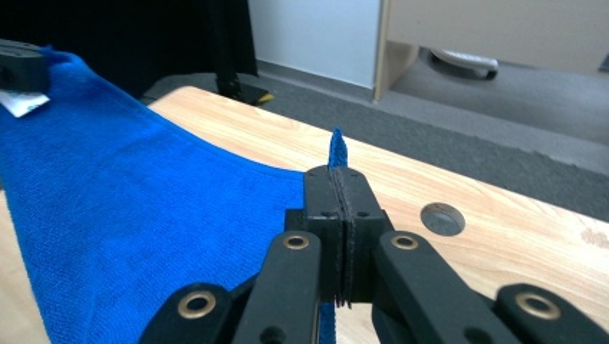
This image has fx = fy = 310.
Please tell me whether pixel (286,146) or pixel (408,42) is farther from the camera.
1: pixel (408,42)
2: pixel (286,146)
1
Is pixel (570,99) nearer the camera than pixel (586,201), or is it the reverse?
1: pixel (570,99)
2: pixel (586,201)
2
distance camera pixel (608,108)
1: 1.44 meters
2: 0.84 meters
3: 0.49 meters
1
Pixel (539,20) or pixel (147,50): which one is farther away from the camera?
1: pixel (147,50)
2: pixel (539,20)
1
I'd like to know the distance between pixel (147,50) and pixel (608,108).
1: 4.58 meters
2: 2.20 meters
3: 1.06 meters
2
